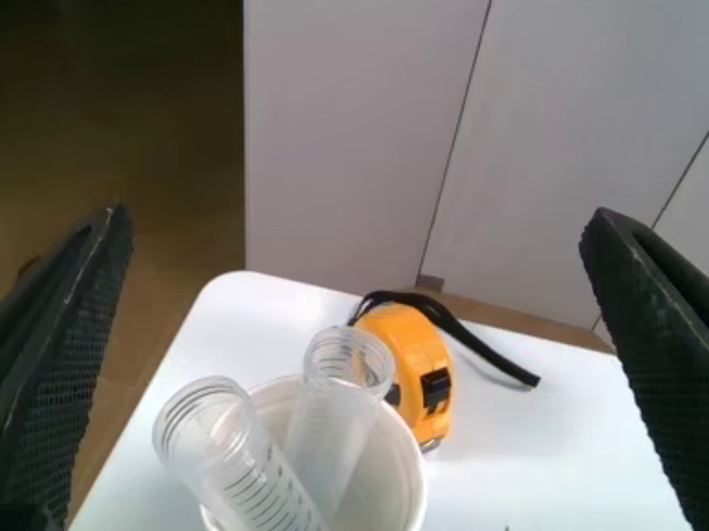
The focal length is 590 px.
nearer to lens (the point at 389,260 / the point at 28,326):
the point at 28,326
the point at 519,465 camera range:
31.8 cm
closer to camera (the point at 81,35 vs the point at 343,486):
the point at 343,486
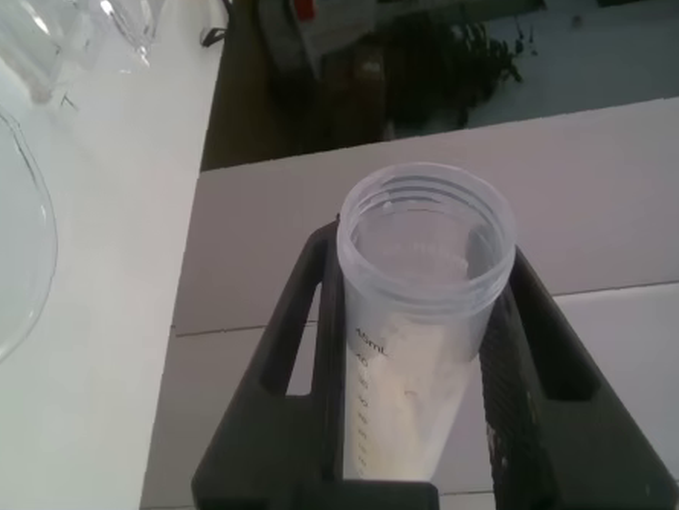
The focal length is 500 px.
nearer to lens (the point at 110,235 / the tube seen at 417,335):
the tube seen at 417,335
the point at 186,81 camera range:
46.8 cm
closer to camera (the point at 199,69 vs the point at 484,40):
the point at 199,69
